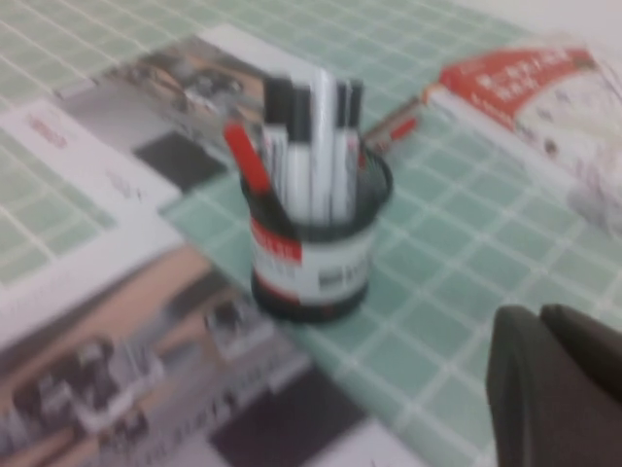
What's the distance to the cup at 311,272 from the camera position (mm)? 357 mm
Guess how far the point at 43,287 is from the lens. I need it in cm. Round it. 40 cm
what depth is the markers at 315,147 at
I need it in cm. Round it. 33 cm
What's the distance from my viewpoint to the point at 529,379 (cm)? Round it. 9 cm
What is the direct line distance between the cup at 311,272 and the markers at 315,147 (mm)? 77 mm
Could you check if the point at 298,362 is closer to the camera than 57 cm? Yep
